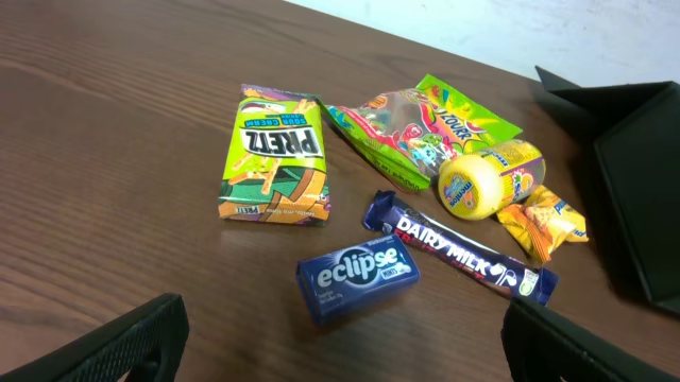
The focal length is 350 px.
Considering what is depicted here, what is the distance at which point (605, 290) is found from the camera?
290mm

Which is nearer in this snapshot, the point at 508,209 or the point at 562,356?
the point at 562,356

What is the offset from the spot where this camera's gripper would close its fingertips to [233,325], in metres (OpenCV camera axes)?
(-0.066, 0.048, 0.114)

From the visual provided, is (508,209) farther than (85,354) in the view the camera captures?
Yes

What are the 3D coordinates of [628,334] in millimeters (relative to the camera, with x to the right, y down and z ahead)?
(222, 111, 265)

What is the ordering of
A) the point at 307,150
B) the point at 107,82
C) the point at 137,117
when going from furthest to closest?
the point at 107,82 > the point at 137,117 > the point at 307,150

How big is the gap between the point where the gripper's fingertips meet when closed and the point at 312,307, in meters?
0.13

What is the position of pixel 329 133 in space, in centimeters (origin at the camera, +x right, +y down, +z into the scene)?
(-1.3, -5.9, 35.2)

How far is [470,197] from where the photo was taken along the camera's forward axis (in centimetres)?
28.4

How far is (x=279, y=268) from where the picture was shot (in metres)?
0.24

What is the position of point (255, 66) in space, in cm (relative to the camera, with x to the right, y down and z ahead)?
(-10.4, -14.9, 40.9)

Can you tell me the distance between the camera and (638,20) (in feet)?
1.66

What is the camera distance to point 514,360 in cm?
8.9

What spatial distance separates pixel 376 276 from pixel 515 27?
20.25 inches

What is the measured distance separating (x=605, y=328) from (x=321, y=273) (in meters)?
0.23

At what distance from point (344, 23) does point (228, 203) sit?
16.61 inches

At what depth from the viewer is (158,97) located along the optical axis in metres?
0.34

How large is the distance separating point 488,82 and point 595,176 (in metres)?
0.20

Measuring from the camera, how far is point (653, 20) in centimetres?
50.3

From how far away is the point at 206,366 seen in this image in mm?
191

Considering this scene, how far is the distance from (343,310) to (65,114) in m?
0.29

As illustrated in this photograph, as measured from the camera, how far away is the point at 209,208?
0.26m

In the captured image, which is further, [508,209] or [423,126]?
[423,126]

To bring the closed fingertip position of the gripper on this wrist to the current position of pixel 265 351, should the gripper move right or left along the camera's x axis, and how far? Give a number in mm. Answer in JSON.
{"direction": "left", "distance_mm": 45}

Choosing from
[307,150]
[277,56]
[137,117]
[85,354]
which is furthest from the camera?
[277,56]

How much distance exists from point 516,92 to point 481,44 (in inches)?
4.60

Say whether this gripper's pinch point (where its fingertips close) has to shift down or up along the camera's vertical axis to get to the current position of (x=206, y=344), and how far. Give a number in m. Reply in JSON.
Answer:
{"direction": "down", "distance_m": 0.055}
